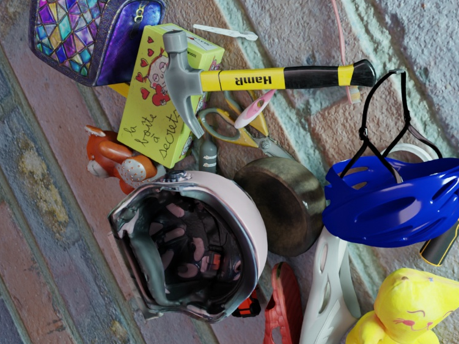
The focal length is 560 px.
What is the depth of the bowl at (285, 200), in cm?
88.1
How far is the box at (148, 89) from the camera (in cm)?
96.4
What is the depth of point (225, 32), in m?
0.821
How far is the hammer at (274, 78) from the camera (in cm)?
84.3
